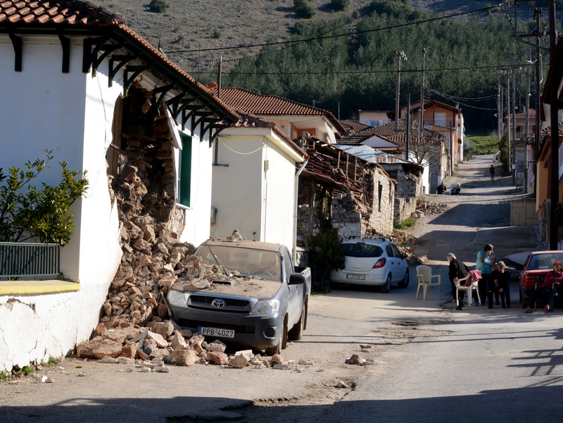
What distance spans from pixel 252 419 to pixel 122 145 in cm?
739

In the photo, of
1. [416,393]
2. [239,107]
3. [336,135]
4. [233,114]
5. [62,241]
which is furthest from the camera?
[336,135]

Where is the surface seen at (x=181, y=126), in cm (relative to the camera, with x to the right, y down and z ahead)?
(-198, -167, 1328)

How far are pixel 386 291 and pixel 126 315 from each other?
13.2 m

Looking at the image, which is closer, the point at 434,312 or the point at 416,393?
the point at 416,393

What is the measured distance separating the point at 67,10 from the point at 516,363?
7.95 m

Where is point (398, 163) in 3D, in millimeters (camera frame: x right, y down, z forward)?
(7750, -3142, 44421)

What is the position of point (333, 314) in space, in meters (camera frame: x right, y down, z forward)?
(1.25, 2.44, 16.03)

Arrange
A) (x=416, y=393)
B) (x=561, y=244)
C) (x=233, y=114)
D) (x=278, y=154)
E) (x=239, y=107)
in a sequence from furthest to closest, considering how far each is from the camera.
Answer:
(x=239, y=107) → (x=561, y=244) → (x=278, y=154) → (x=233, y=114) → (x=416, y=393)

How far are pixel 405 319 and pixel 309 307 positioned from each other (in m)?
2.51

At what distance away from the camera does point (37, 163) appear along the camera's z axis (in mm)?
9121

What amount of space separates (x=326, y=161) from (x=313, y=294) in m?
10.8

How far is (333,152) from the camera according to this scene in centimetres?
3104

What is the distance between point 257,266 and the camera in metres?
10.9

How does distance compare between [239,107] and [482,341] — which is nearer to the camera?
[482,341]

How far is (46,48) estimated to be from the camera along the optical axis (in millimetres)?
9457

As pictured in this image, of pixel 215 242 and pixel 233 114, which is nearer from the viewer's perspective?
pixel 215 242

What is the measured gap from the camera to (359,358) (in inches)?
385

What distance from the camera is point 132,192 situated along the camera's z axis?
11.8 m

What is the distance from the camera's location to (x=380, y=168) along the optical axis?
117ft

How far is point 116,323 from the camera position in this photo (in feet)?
31.6

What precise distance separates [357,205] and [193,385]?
72.0 ft

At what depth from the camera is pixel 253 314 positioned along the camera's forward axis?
9356mm
